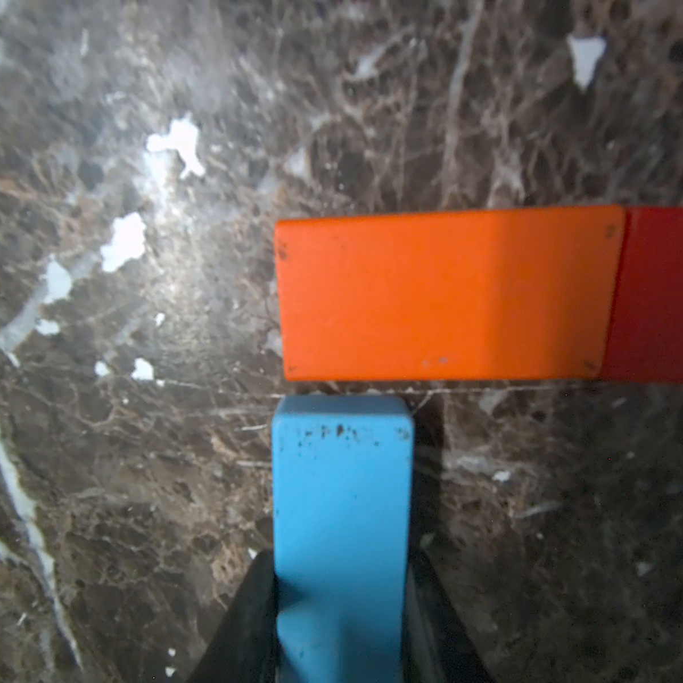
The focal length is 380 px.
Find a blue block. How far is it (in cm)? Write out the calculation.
Location: (344, 439)
Endpoints: (274, 539), (407, 539)
Span in the image = 407 - 274 = 133 px
Actual span ~ 2.8 cm
Distance from the camera = focal length * actual span / span in the image = 380 * 2.8 / 133 = 8.0 cm
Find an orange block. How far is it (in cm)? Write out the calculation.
Location: (461, 295)
Endpoints: (280, 299), (613, 291)
Span in the image = sqrt((613 - 280)**2 + (299 - 291)**2) = 333 px
Actual span ~ 6.0 cm
Distance from the camera = focal length * actual span / span in the image = 380 * 6.0 / 333 = 6.8 cm
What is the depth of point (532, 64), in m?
0.07
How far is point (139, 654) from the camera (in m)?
0.12
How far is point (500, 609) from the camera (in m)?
0.10
